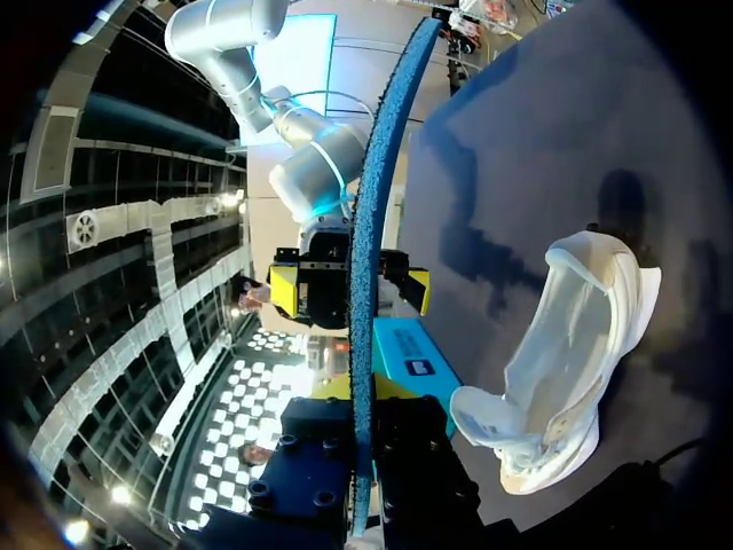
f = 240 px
The z-distance from the camera to the point at (x=452, y=299) is 0.50 meters.
The image puts the point at (x=219, y=169) at a depth of 5.20 meters.
Measured from the camera, the closer of the point at (x=167, y=330) and the point at (x=251, y=222) is the point at (x=251, y=222).
The point at (x=214, y=172) and the point at (x=219, y=169) sit about 0.20 meters from each other.
